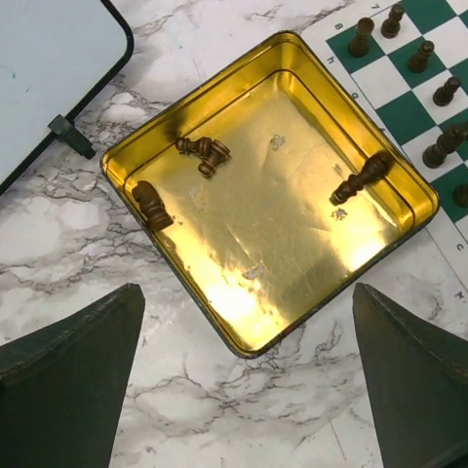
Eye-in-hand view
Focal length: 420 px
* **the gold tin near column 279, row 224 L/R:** Right
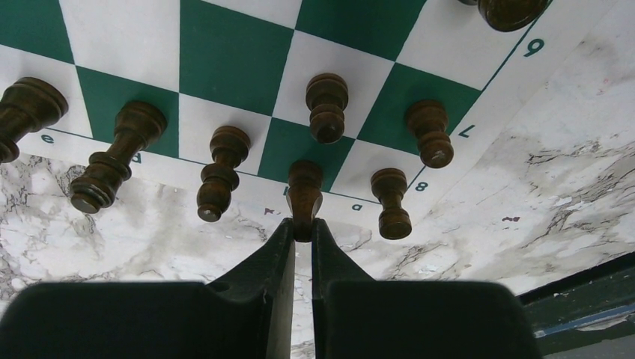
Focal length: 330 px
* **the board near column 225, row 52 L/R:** Left
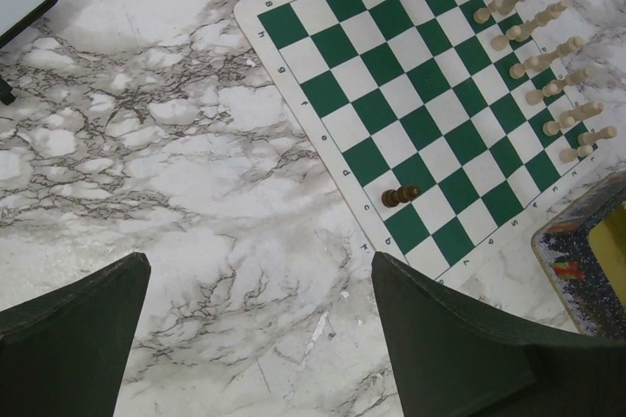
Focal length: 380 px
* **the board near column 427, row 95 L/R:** Right
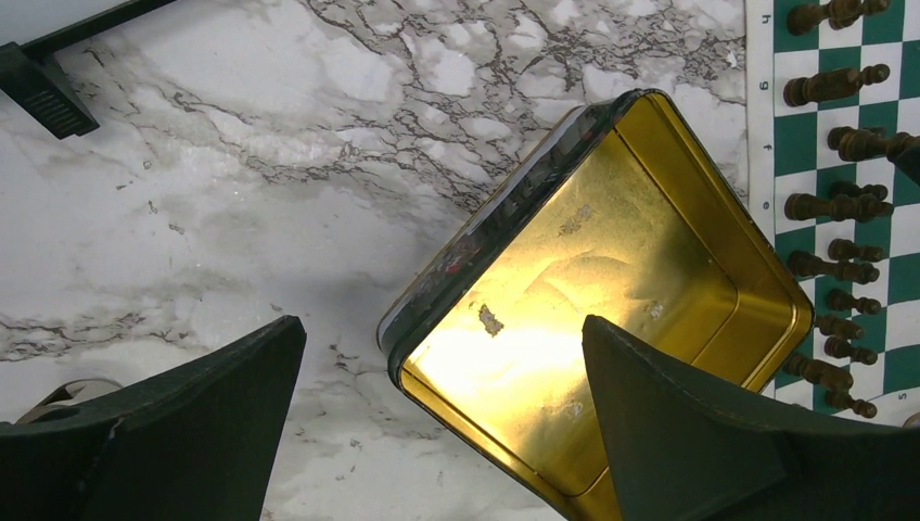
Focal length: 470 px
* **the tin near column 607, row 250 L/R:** Right
